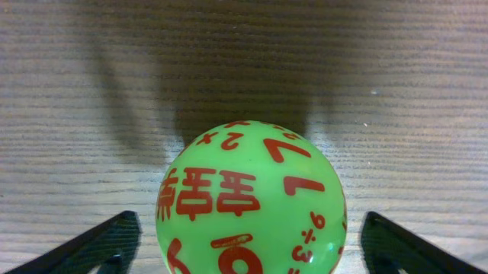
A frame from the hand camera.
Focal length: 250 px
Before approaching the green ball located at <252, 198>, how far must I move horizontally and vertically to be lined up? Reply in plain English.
Go 0.3 centimetres right and 3.0 centimetres up.
